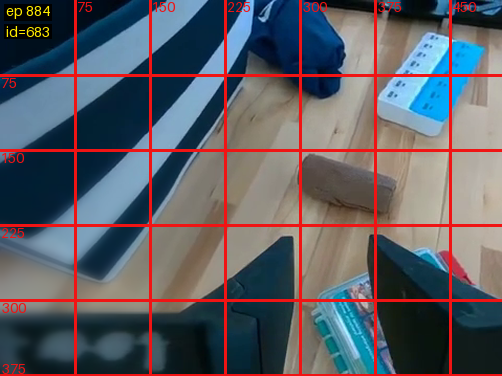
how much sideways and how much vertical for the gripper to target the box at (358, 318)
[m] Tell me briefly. Shift it 0.034m right and 0.131m down.
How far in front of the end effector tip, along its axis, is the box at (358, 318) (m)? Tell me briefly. Looks like 0.123m.
